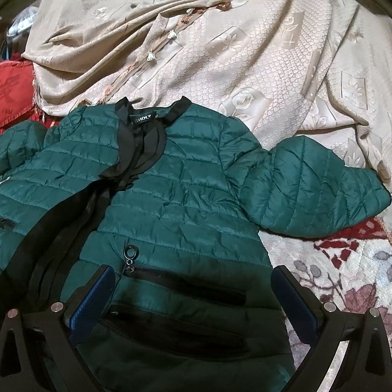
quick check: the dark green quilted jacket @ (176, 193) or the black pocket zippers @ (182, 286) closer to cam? black pocket zippers
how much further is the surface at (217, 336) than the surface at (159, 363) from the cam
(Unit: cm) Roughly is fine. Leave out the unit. 3
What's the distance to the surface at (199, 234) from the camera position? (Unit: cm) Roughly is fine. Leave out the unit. 20
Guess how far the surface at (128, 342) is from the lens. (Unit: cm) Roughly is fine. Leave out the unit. 9
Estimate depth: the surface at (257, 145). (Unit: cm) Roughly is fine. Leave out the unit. 36
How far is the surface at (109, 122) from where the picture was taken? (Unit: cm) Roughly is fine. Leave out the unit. 36
